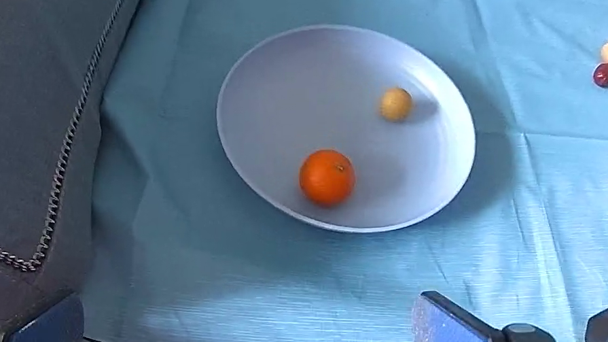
Input: Moving the blue cloth located at (577, 213) away from the photo's centre by pushing: which side is the pusher on, left or right?
Output: Left.
Input: To set a cup down right next to the blue cloth located at (577, 213), which side of the image should it go on, right or left?
Output: Right.
